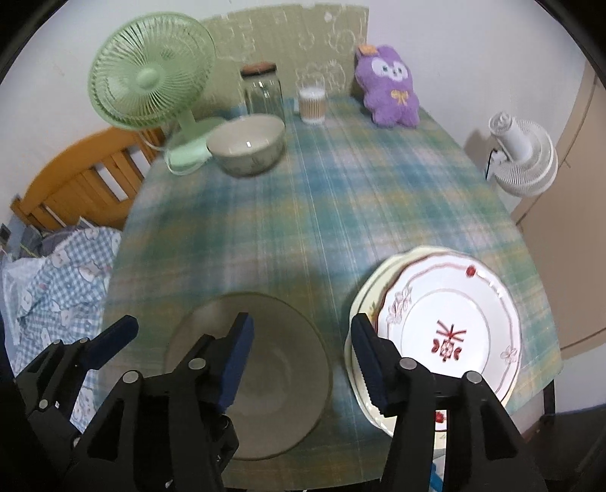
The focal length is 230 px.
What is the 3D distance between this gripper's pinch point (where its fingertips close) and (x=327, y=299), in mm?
128

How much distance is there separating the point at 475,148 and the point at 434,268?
80.0 cm

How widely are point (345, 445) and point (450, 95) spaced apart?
83.6 centimetres

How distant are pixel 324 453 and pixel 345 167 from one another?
393 millimetres

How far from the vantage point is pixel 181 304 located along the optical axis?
26.0 centimetres

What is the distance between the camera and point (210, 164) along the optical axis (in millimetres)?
390

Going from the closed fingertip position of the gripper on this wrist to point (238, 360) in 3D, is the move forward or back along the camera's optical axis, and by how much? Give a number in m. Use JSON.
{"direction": "back", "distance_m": 0.042}

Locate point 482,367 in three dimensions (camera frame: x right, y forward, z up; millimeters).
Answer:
(189, 170, -113)

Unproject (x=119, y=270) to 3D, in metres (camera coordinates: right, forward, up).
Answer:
(-0.289, 0.289, -0.018)

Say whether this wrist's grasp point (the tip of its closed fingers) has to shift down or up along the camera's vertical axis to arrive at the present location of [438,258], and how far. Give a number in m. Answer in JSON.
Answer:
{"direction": "up", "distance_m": 0.037}

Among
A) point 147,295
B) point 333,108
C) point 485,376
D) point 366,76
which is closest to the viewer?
point 485,376

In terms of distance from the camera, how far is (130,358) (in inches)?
8.80

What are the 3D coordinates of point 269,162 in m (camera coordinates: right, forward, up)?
(-0.049, 0.331, 0.148)

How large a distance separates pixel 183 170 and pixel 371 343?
0.448m

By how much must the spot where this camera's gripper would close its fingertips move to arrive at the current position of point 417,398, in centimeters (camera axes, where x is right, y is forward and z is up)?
(3.5, -7.2, -0.7)

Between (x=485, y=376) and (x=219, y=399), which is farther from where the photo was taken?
(x=485, y=376)

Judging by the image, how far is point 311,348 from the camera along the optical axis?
0.508ft

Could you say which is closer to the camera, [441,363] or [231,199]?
[441,363]

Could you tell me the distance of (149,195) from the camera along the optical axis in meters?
0.367

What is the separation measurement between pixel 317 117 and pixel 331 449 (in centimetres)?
54.6

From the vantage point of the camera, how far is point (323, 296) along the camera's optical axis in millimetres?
256

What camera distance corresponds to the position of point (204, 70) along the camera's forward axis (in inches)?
9.81

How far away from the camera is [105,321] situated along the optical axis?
0.816 ft

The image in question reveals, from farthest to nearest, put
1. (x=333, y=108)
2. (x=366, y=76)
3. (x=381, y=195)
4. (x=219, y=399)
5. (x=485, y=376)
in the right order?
(x=333, y=108)
(x=366, y=76)
(x=381, y=195)
(x=485, y=376)
(x=219, y=399)

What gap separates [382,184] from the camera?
1.102 feet

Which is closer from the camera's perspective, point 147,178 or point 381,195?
point 381,195

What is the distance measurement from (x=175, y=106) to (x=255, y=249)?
10.83 inches
